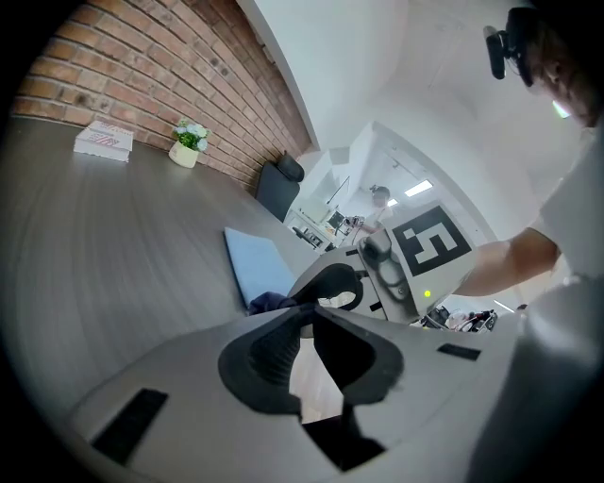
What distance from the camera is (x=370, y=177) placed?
166.13 inches

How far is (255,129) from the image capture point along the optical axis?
0.74m

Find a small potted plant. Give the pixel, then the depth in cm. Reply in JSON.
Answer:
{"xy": [186, 143], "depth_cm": 40.0}

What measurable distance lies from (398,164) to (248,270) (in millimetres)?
3856

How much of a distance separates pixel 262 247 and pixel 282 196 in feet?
3.08

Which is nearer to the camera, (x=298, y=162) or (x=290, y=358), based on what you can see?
(x=290, y=358)

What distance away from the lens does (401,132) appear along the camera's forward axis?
45.27 inches

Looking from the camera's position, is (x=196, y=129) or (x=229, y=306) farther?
(x=196, y=129)

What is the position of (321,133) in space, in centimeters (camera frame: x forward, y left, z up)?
(107.2, -15.3, 91.5)

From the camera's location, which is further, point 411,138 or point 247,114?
point 411,138

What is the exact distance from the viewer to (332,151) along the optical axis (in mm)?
1347

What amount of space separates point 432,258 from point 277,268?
0.30m

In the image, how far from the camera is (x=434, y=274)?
3.24 inches

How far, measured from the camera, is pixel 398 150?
94.07 inches

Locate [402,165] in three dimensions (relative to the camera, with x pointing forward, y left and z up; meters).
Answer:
(2.696, -2.277, 1.688)

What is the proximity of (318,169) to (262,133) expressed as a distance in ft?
2.52

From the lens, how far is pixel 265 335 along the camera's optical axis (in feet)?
0.21

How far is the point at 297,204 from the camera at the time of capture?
1.65 m
